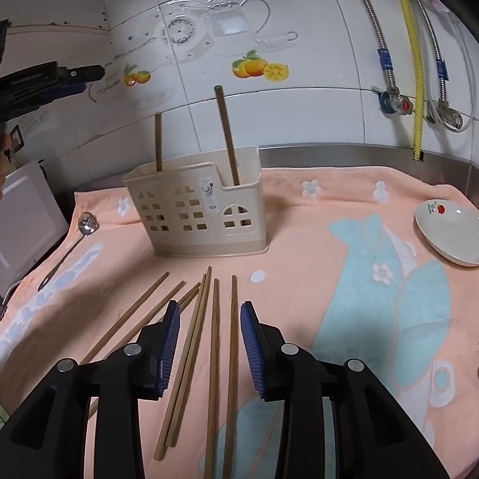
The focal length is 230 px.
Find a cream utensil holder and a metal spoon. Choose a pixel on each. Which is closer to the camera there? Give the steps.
Cream utensil holder: pixel (193, 212), depth ≈ 30.5 cm
Metal spoon: pixel (88, 225), depth ≈ 53.5 cm
Compare the depths: 30.5 < 53.5
Closer: cream utensil holder
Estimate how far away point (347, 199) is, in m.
0.36
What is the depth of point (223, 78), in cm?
32.4
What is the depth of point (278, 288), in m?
0.27
